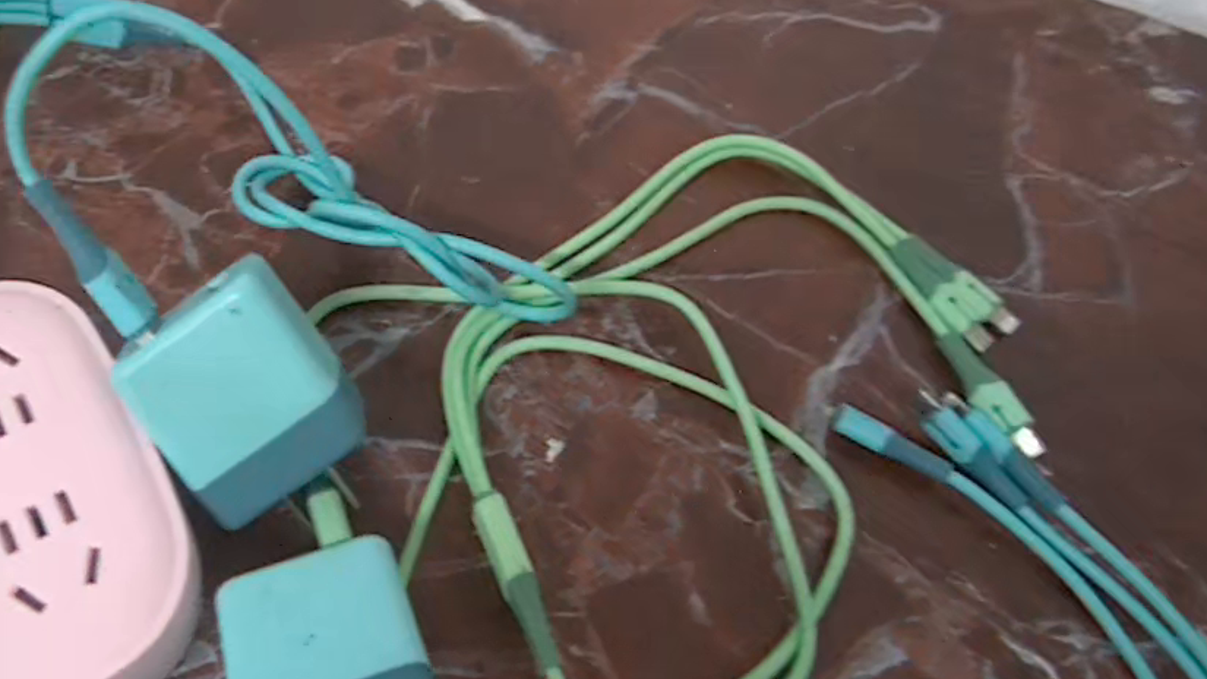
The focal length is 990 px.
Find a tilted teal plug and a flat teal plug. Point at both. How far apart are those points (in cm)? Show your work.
Tilted teal plug: at (236, 389), depth ≈ 21.9 cm
Flat teal plug: at (331, 668), depth ≈ 20.4 cm
Gap in the image plane ≈ 5.8 cm
Depth gap = 21.9 - 20.4 = 1.5 cm
Distance = √(gap in the image plane² + depth gap²) = √(5.8² + 1.5²) = 6.0 cm
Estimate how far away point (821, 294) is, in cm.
29.7
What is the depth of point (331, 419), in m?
0.223
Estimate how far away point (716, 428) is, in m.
0.273
